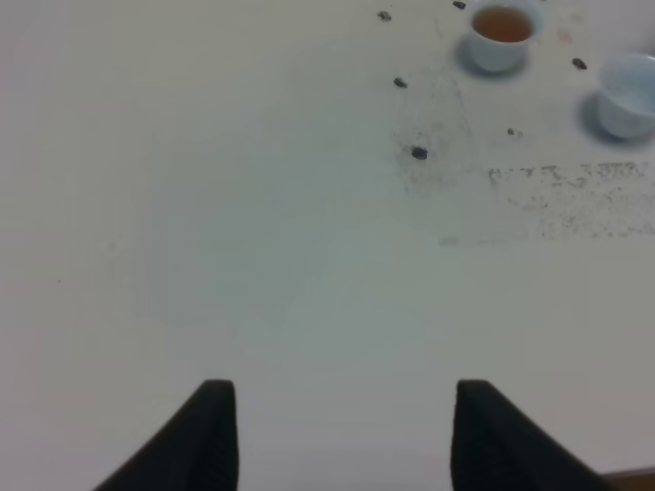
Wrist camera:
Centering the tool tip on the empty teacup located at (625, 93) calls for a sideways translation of 20.6 cm to the right.
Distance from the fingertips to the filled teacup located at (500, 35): 41.2 cm.
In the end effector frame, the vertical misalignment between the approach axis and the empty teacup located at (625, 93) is 0.3 cm up.
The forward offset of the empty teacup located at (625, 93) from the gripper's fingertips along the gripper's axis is 34.9 cm.
